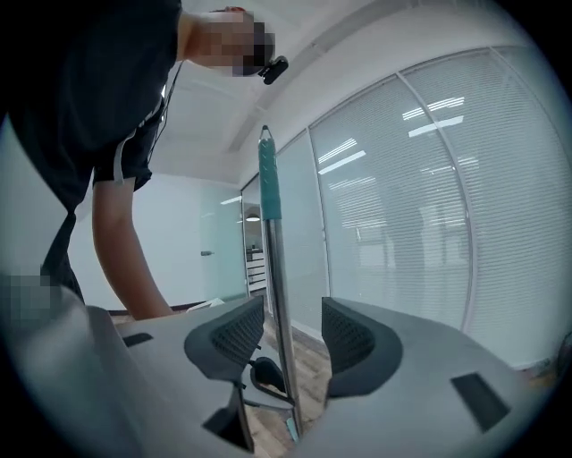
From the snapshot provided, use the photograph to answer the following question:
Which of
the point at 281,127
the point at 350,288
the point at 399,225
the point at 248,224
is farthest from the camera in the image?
the point at 248,224

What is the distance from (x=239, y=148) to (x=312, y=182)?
2.553 metres

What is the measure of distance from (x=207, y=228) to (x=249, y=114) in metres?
2.084

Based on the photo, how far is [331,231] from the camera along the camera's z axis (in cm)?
108.8

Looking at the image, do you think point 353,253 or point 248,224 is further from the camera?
point 248,224

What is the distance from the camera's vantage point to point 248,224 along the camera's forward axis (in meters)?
2.606

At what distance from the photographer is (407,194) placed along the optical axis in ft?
2.163

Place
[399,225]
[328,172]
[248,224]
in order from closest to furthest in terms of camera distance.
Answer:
[399,225] → [328,172] → [248,224]

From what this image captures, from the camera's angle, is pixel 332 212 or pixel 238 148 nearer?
pixel 332 212

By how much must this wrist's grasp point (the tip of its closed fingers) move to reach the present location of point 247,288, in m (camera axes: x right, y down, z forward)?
(-0.741, 1.079, 2.302)

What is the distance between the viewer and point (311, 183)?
124.3 centimetres

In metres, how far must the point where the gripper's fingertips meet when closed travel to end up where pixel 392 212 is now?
0.946

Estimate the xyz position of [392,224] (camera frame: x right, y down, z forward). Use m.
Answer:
(0.681, -0.028, 0.734)

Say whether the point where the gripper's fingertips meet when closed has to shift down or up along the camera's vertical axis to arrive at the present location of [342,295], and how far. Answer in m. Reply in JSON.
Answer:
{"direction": "down", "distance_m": 0.483}

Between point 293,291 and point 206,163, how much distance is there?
2761 millimetres

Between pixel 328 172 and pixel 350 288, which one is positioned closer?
pixel 350 288

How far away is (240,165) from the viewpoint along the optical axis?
2.736 m

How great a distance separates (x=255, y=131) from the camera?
225.3 cm

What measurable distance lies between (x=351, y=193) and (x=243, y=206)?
7.095ft

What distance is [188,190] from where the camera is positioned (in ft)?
6.438

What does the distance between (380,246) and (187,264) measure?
8.092ft

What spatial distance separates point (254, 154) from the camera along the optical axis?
2248 mm

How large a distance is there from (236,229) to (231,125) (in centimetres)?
201.4

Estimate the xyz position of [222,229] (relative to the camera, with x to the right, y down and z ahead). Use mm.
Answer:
(-1139, 3, 2300)

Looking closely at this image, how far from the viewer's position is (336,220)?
105.2cm

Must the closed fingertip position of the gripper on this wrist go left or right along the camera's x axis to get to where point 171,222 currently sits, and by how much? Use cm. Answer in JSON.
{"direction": "left", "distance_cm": 180.5}

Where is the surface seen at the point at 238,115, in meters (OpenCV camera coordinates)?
(-0.845, -1.994, 1.888)
